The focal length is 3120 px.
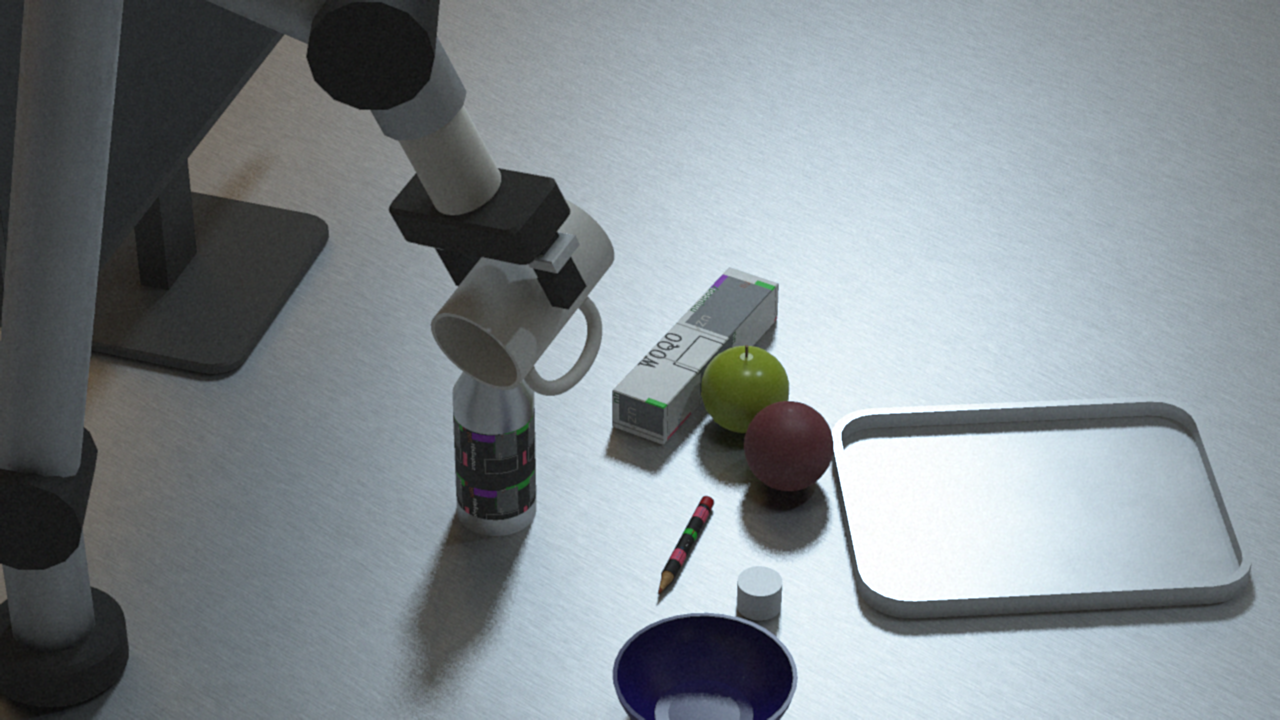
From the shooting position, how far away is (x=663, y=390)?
2.359m

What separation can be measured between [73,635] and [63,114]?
42.6 centimetres

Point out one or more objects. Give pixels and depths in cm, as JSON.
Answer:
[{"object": "cap", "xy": [759, 593], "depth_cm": 219.5}, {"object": "ball", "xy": [789, 445], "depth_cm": 227.8}]

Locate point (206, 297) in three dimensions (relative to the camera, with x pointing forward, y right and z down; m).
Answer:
(2.496, -0.347, -0.050)

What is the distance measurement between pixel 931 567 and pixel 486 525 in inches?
12.76

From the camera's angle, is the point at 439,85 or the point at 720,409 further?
the point at 720,409

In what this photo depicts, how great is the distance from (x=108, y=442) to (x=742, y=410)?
0.481m

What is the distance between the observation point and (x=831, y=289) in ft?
8.288

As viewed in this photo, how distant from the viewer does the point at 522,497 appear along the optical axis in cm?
226.7

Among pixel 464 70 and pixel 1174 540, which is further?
pixel 464 70

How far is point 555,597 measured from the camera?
222.6 centimetres

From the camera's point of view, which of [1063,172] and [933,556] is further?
[1063,172]

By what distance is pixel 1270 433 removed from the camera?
2.380 meters

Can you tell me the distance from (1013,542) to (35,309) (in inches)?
29.26

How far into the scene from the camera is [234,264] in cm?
253.2

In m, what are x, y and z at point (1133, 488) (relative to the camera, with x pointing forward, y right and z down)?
(2.322, 0.367, 0.096)

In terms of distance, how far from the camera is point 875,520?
2291 millimetres

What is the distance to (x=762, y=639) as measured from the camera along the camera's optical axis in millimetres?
2141
